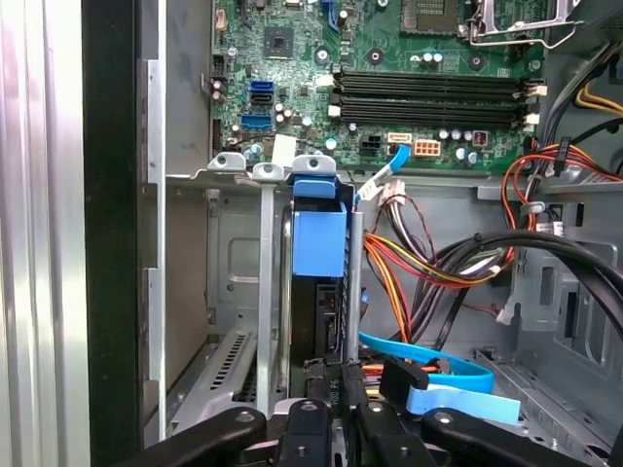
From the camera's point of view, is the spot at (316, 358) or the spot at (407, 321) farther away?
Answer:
The spot at (407, 321) is farther.
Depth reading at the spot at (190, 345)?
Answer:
I'd estimate 25.1 cm.
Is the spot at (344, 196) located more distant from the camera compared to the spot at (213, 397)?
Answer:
No
